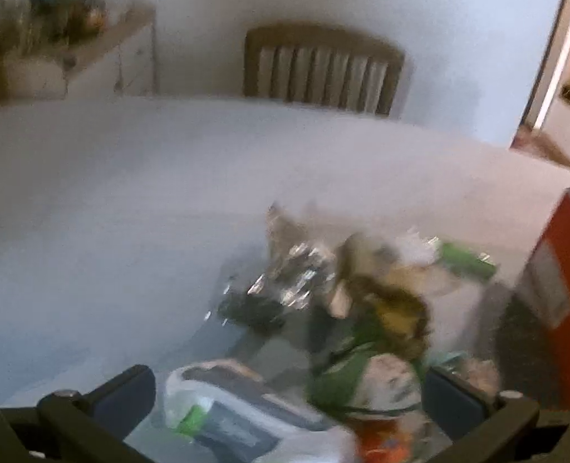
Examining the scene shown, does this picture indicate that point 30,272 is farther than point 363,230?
No

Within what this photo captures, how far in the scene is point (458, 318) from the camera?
0.339m

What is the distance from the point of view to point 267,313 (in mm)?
298

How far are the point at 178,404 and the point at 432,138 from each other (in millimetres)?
551

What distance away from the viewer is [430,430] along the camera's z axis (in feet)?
0.833

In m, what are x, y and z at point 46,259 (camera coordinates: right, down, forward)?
(-0.224, 0.021, 0.343)

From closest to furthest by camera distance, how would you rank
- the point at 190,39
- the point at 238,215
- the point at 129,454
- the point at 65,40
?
the point at 129,454
the point at 238,215
the point at 65,40
the point at 190,39

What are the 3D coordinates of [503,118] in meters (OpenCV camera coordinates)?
(0.760, -0.415, 1.280)

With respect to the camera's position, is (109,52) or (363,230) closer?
(363,230)

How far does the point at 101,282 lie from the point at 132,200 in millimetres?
119

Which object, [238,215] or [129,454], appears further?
[238,215]

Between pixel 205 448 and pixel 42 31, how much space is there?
1.031 meters

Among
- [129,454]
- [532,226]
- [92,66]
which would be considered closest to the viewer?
[129,454]

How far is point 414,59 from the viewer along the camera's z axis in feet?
3.859

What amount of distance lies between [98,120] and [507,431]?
628 millimetres

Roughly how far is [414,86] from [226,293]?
1.136 m

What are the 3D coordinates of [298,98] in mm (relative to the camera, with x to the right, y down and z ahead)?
(37, -394, 1182)

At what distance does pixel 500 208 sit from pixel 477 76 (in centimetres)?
92.4

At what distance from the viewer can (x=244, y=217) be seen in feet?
1.363

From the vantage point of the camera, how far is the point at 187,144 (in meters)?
0.518

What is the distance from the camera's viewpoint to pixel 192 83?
4.060ft

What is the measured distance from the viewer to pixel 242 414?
205mm

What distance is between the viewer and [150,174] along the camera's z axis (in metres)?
0.462
